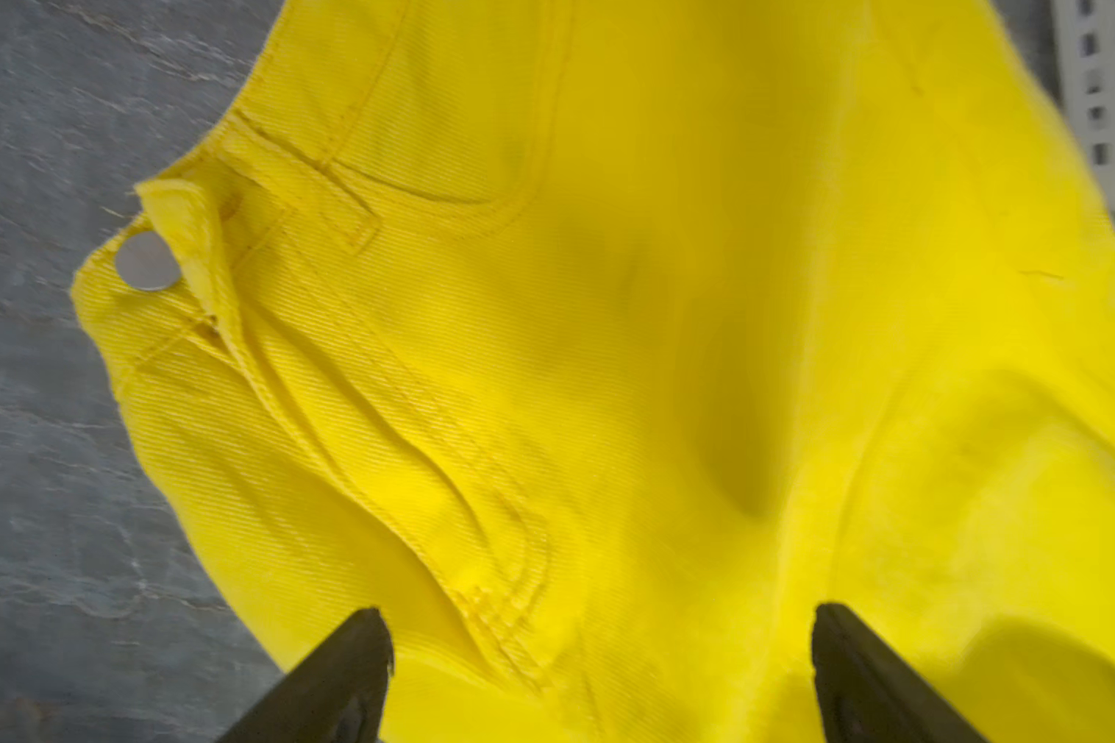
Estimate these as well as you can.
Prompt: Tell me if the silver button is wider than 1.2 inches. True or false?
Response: False.

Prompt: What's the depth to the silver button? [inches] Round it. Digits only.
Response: 5

